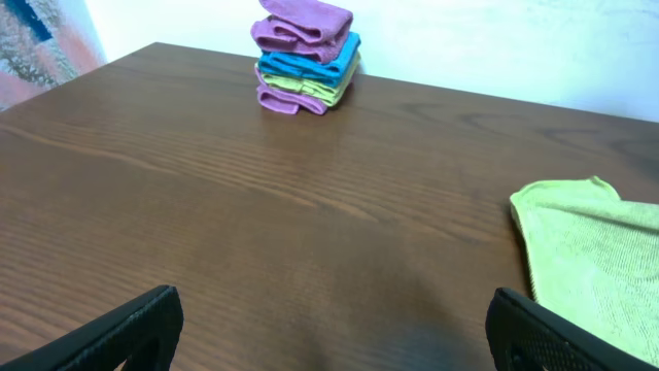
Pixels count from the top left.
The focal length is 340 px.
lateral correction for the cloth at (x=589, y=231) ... right
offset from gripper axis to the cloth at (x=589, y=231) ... right by 0.259 m; down by 0.114 m
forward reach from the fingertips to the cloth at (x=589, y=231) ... 0.208 m
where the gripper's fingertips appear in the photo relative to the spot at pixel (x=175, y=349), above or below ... above
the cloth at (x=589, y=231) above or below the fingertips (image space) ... above
